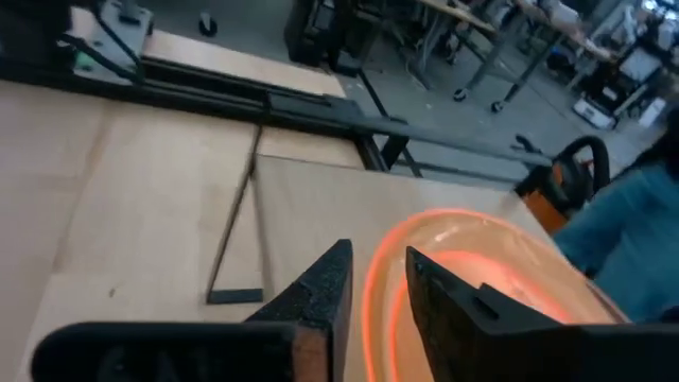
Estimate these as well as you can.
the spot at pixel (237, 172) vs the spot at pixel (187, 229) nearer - the spot at pixel (187, 229)
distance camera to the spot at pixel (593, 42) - 15 feet
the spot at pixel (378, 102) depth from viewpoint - 8 feet
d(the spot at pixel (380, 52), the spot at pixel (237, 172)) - 11 feet
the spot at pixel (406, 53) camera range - 11 feet
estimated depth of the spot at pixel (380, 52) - 11 feet
